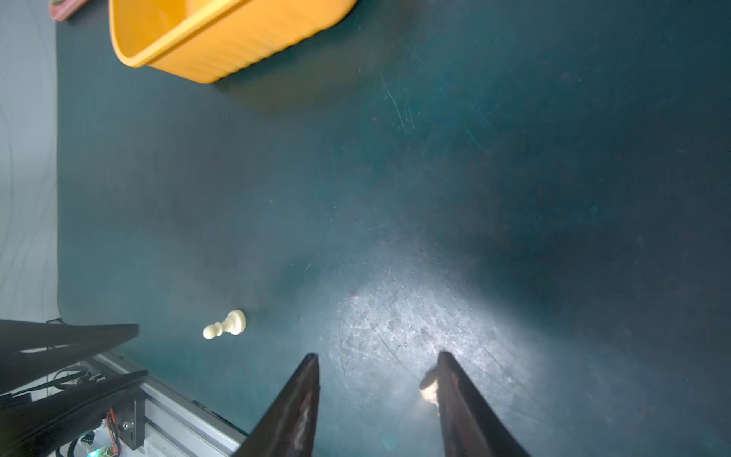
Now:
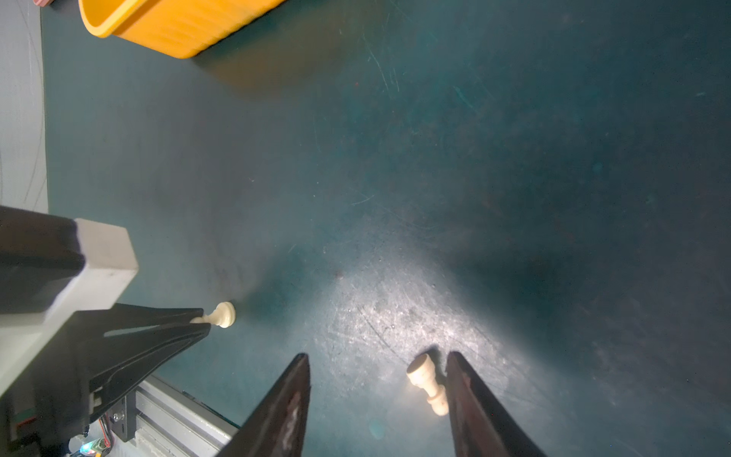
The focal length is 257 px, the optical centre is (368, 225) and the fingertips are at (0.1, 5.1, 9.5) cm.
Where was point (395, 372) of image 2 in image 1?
[407, 387]
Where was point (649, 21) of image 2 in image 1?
[637, 85]
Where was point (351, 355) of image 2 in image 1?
[365, 370]
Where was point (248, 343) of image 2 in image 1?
[263, 355]
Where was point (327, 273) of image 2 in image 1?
[343, 292]
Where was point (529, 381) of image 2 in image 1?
[532, 399]
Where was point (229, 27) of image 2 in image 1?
[252, 59]
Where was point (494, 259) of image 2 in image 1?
[500, 286]
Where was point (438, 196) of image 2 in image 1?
[450, 226]
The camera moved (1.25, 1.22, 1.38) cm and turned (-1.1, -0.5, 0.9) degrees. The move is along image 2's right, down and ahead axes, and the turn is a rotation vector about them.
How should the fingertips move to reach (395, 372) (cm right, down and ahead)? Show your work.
Same point in image 1: (407, 387)
Lens distortion: small
Corrected for the turn = (407, 387) rotated by (1.1, 0.5, -0.9) degrees = (411, 380)
Disparity in x = 411 − 395 = 16 px
Pixels from centre = 411 − 368 = 43 px
Depth = (focal length × move right − pixels from centre × move ahead) / disparity = (257 × 1.25 − 43 × 1.38) / 16 = (321.25 − 59.34) / 16 = 261.91 / 16 = 16.4 cm
Right of the camera ≈ 1.7 cm
Down from the camera ≈ 8.8 cm
Offset = (right, down, depth) − fingertips = (1.7, 8.8, 16.4) − (0.1, 5.1, 9.5) = (1.6, 3.7, 6.9) cm
Between the fingers? no
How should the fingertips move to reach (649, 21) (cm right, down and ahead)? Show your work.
Same point in image 1: (637, 85)
Lens distortion: small
Corrected for the turn = (637, 85) rotated by (1.1, 0.5, -0.9) degrees = (642, 73)
Disparity in y = 73 − 21 = 52 px
Pixels from centre = 73 − 225 = -152 px
Depth = (focal length × move down − pixels from centre × move ahead) / disparity = (257 × 1.22 − (-152) × 1.38) / 52 = (313.54 − (-209.76)) / 52 = 523.3 / 52 = 10.1 cm
Right of the camera ≈ 11.1 cm
Down from the camera ≈ -7.5 cm
Offset = (right, down, depth) − fingertips = (11.1, -7.5, 10.1) − (0.1, 5.1, 9.5) = (11.0, -12.6, 0.6) cm
Between the fingers? no
